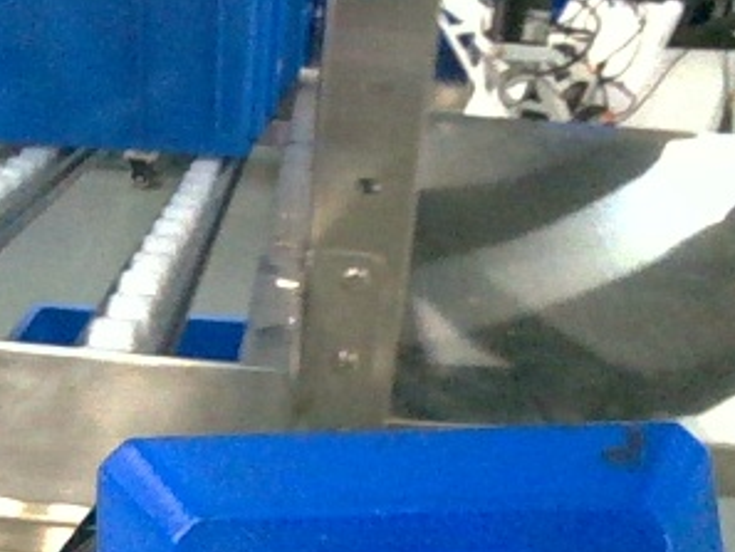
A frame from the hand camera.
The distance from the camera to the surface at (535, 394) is sixty-three centimetres.
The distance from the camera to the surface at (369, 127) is forty-eight centimetres.
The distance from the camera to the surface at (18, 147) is eighty-seven centimetres.
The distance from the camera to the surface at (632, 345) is seventy-two centimetres.
